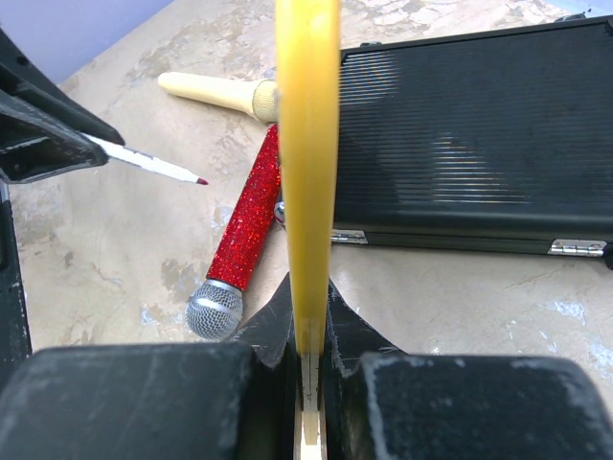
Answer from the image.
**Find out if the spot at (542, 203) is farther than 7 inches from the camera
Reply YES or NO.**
YES

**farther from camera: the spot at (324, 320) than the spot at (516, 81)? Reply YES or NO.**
NO

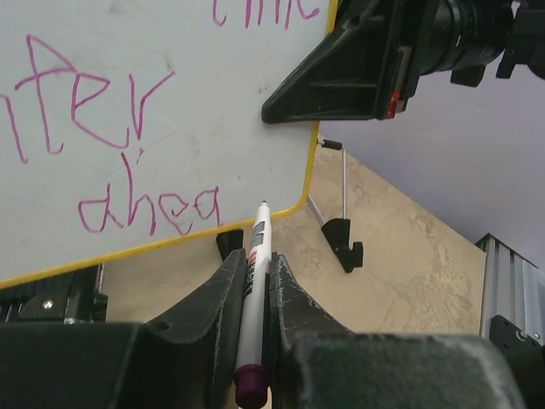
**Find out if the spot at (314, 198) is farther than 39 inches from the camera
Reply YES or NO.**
NO

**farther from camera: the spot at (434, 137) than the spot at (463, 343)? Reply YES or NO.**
YES

